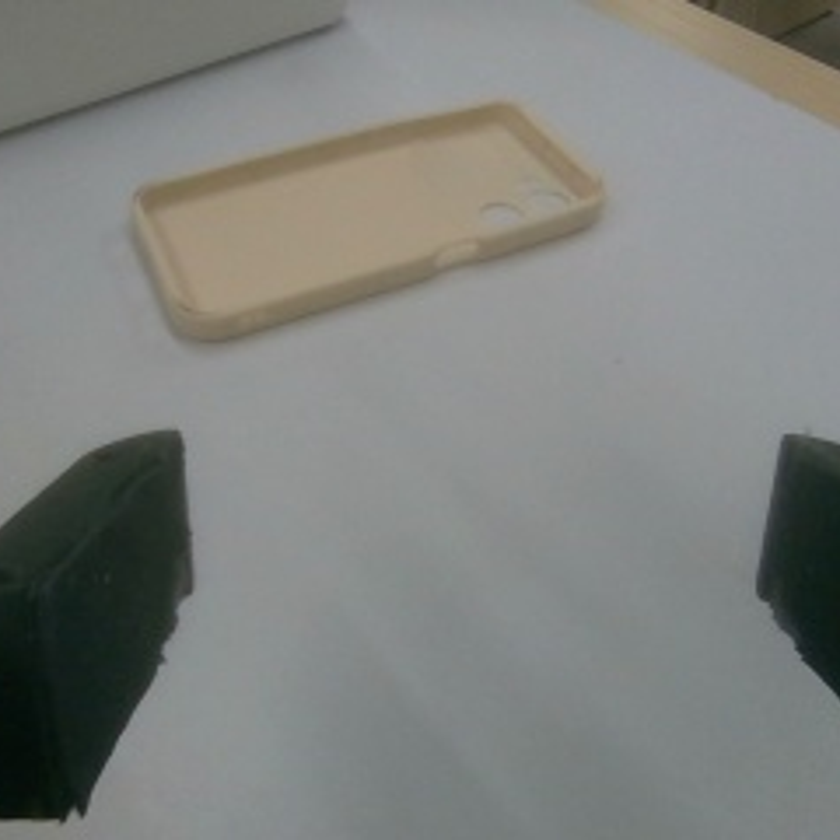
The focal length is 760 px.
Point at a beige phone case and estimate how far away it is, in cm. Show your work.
Position in the image: (281, 236)
Endpoints: (151, 271), (578, 162)
Size in pixels = √((578 − 151)² + (271 − 162)²) = 441 px
Real size ≈ 17.0 cm
Depth = focal length × real size ÷ size in pixels = 760 × 17.0 ÷ 441 = 29.3 cm
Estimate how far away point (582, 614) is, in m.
0.193
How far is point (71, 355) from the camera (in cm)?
24.1
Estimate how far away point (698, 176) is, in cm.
31.4
